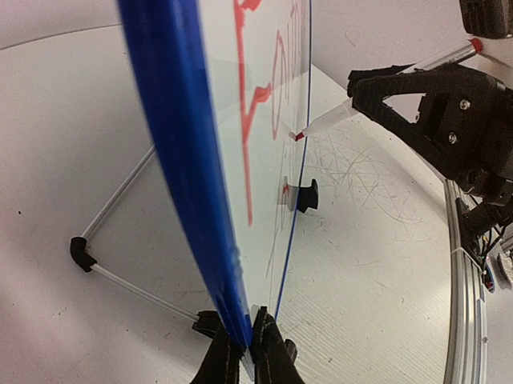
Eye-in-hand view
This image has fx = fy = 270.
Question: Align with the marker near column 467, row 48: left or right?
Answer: Right.

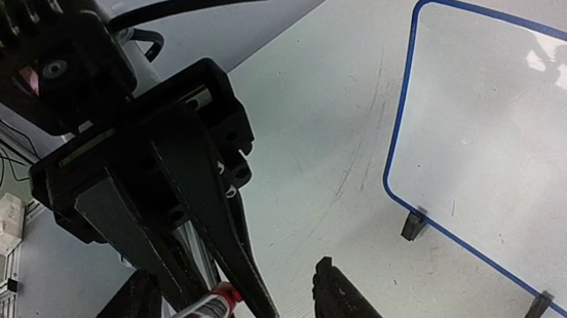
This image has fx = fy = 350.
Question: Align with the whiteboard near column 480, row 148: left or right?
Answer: Right.

